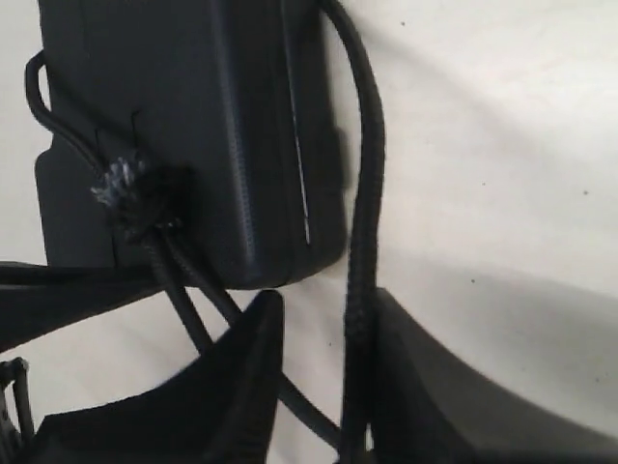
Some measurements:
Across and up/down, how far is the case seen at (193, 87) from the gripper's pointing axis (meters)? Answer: left: 0.045 meters / up: 0.054 meters
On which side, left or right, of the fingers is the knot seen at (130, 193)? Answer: left
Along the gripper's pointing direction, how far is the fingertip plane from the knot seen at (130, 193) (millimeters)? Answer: 78 millimeters
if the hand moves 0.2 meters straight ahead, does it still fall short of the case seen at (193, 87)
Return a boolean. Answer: false
